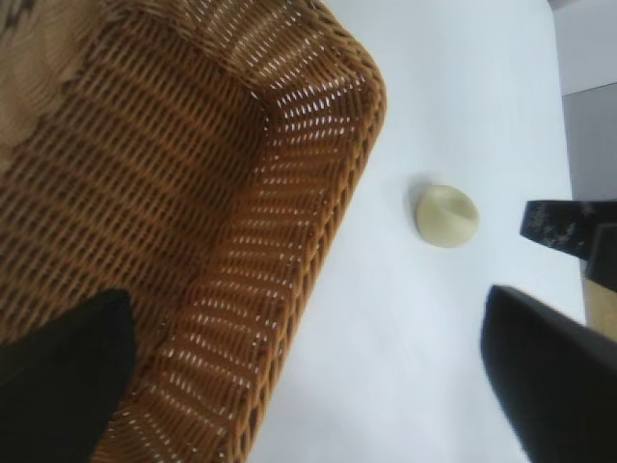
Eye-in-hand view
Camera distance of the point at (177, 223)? About 30.7 centimeters.
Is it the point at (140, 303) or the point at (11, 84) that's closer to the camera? Pretty sure it's the point at (11, 84).
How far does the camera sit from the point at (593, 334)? About 9.5 centimeters.
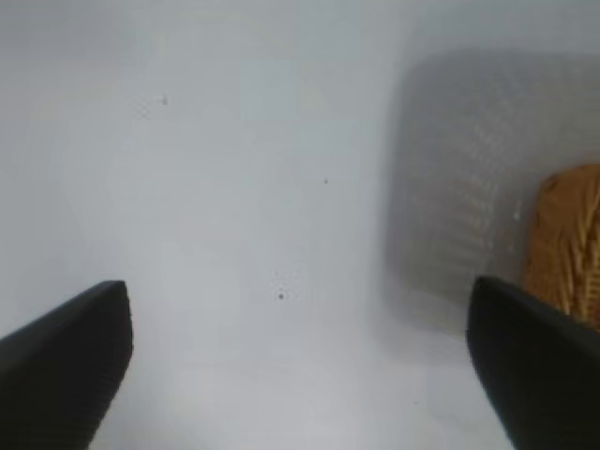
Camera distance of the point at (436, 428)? About 33.1 centimeters.
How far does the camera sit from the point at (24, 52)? About 25.6 centimeters.
